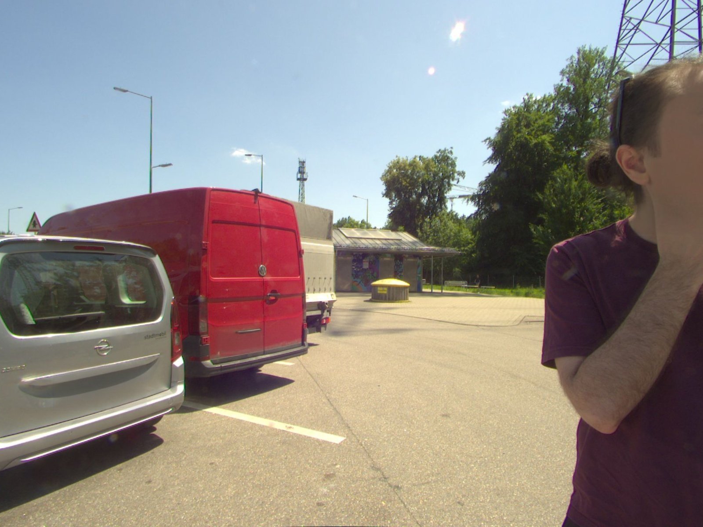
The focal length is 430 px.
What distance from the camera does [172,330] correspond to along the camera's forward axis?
3727 mm

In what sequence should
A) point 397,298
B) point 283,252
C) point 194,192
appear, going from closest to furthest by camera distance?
point 194,192 → point 283,252 → point 397,298

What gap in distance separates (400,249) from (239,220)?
23680 mm

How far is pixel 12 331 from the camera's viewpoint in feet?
9.06

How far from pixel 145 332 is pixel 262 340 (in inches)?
77.6

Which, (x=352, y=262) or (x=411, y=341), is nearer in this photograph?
(x=411, y=341)

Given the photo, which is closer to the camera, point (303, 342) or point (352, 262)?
point (303, 342)

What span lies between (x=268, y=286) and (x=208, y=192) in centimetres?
137

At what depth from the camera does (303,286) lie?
6.21 meters

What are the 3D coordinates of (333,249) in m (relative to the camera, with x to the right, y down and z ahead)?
(-0.41, -0.30, 9.58)

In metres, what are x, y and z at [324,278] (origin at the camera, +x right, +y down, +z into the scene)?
(-0.58, 0.32, 9.25)

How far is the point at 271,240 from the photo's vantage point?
5686 millimetres

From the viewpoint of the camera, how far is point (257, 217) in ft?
18.0

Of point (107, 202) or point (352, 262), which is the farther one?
point (352, 262)

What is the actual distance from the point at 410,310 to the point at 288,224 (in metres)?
12.6

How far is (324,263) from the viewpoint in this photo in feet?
30.4

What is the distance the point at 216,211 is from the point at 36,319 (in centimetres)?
232

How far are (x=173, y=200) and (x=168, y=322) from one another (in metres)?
1.96

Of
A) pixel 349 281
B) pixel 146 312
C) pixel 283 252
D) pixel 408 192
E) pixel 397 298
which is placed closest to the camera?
pixel 146 312

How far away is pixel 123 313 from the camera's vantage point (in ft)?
11.4

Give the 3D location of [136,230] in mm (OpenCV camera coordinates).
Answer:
(-2826, -421, 5575)

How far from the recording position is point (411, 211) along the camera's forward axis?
6562cm

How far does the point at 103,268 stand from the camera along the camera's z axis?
394 cm
